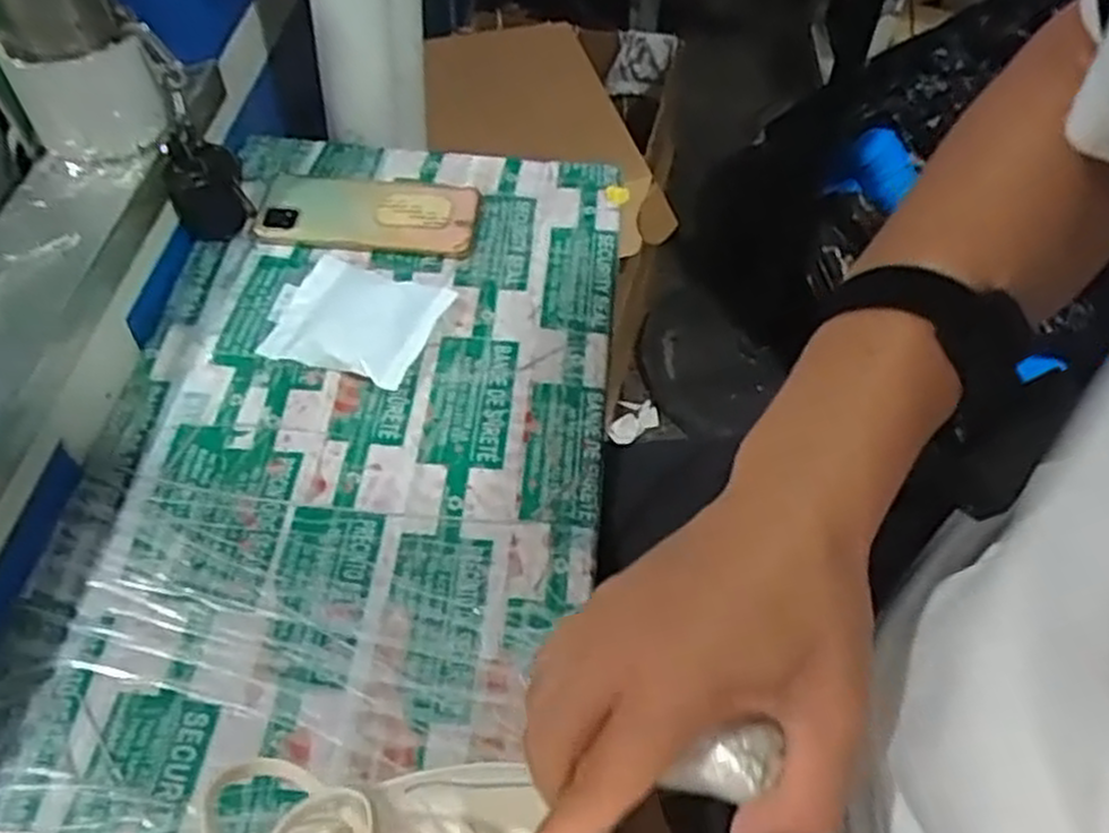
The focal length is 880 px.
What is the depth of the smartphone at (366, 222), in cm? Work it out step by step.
Edge pixels: (257, 211), (475, 226)
Real span across the line of sight: about 17.1 cm
Span in the image = sqrt((475 - 257)^2 + (226 - 211)^2) = 219 px
Depth = focal length * real span / span in the image = 880 * 17.1 / 219 = 68.7 cm
